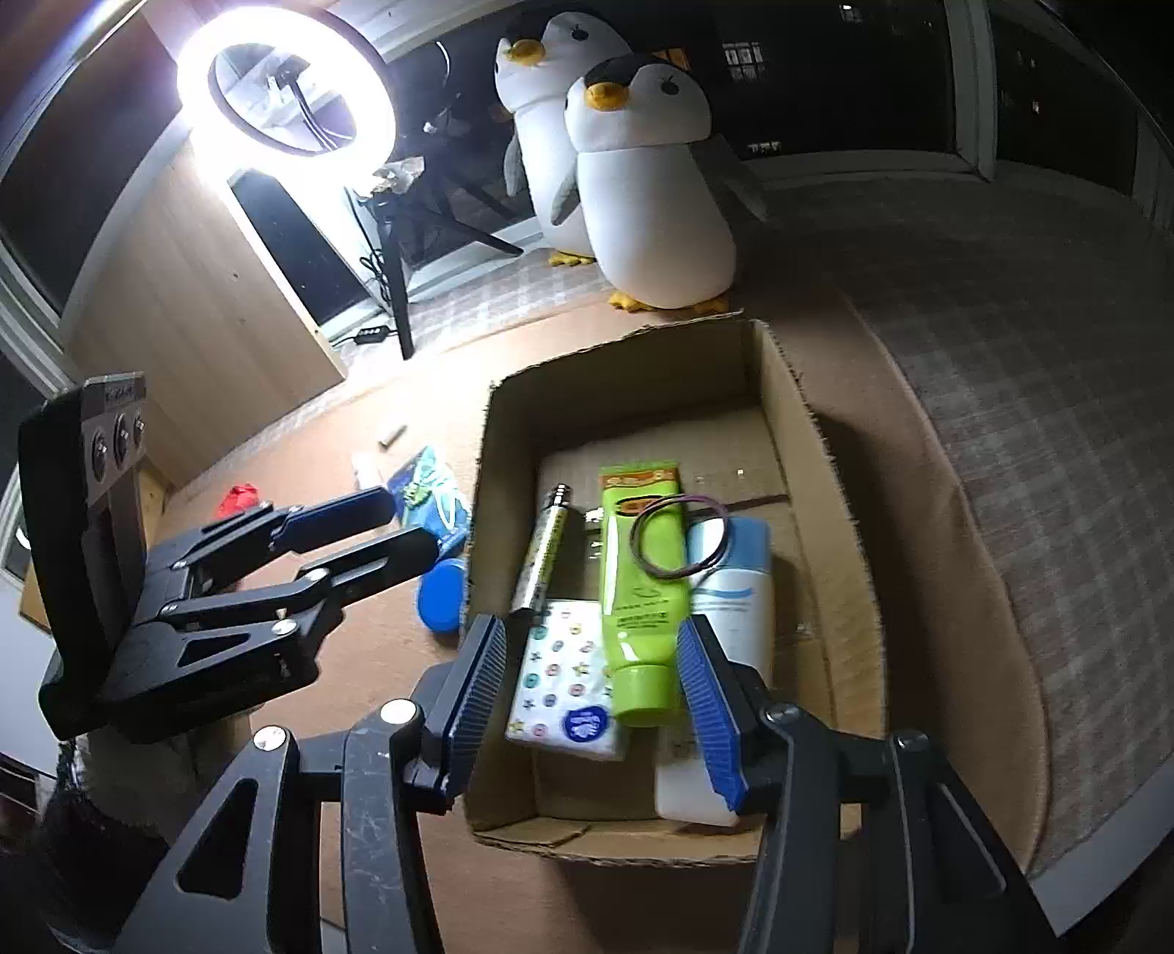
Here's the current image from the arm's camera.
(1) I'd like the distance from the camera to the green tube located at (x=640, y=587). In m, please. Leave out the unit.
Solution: 0.213
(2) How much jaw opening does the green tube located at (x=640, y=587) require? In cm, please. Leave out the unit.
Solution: 4.4
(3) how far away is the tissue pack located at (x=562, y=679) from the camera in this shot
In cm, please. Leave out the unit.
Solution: 20.1
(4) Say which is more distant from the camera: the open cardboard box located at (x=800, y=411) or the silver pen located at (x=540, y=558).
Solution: silver pen
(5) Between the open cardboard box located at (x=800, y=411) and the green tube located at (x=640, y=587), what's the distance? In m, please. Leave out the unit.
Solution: 0.117
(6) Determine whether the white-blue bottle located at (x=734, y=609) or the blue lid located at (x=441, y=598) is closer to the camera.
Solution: white-blue bottle
